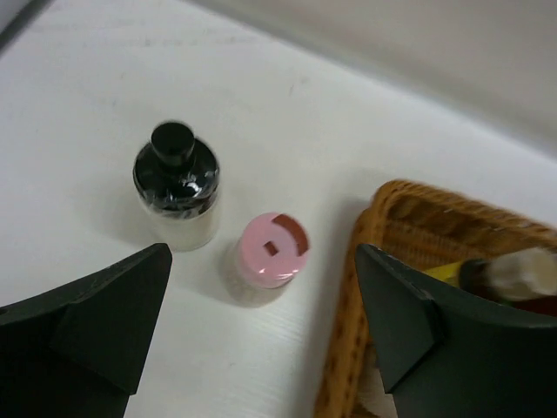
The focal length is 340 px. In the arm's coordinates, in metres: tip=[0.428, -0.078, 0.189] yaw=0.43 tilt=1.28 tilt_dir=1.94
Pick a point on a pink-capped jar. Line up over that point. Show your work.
Pink-capped jar: at (270, 254)
Where the gripper would land: (225, 303)
Gap right in the image ≈ 0.018 m
Gap up in the image ≈ 0.018 m
Image right, in the arm's axes = (cos(yaw), sin(yaw)) = (cos(0.43), sin(0.43)) = (0.909, 0.417)
Image up, in the arm's axes = (-sin(yaw), cos(yaw)) = (-0.417, 0.909)
Move = gap right · image right + gap up · image up = 0.018 · (0.909, 0.417) + 0.018 · (-0.417, 0.909) = (0.009, 0.024) m
New position = tip + move = (0.428, -0.078) + (0.009, 0.024) = (0.437, -0.054) m
Distance to move = √(0.009² + 0.024²) = 0.026 m
Already lined up (within 0.02 m)? 0.026 ≥ 0.02, so no
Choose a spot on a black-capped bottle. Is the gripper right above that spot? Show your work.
Black-capped bottle: at (177, 170)
Where the gripper would land: (225, 303)
Gap right in the image ≈ -0.045 m
Gap up in the image ≈ 0.062 m
Image right, in the arm's axes = (cos(yaw), sin(yaw)) = (cos(0.43), sin(0.43)) = (0.909, 0.417)
Image up, in the arm's axes = (-sin(yaw), cos(yaw)) = (-0.417, 0.909)
Move = gap right · image right + gap up · image up = -0.045 · (0.909, 0.417) + 0.062 · (-0.417, 0.909) = (-0.067, 0.038) m
New position = tip + move = (0.428, -0.078) + (-0.067, 0.038) = (0.361, -0.040) m
Distance to move = √((-0.067)² + 0.038²) = 0.077 m
Lined up (within 0.02 m)? 0.077 ≥ 0.02, so no
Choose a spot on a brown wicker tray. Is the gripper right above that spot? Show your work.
Brown wicker tray: at (430, 226)
Where the gripper would land: (225, 303)
Gap right in the image ≈ 0.208 m
Gap up in the image ≈ 0.081 m
Image right, in the arm's axes = (cos(yaw), sin(yaw)) = (cos(0.43), sin(0.43)) = (0.909, 0.417)
Image up, in the arm's axes = (-sin(yaw), cos(yaw)) = (-0.417, 0.909)
Move = gap right · image right + gap up · image up = 0.208 · (0.909, 0.417) + 0.081 · (-0.417, 0.909) = (0.155, 0.160) m
New position = tip + move = (0.428, -0.078) + (0.155, 0.160) = (0.583, 0.082) m
Distance to move = √(0.155² + 0.160²) = 0.223 m
Lined up (within 0.02 m)? 0.223 ≥ 0.02, so no
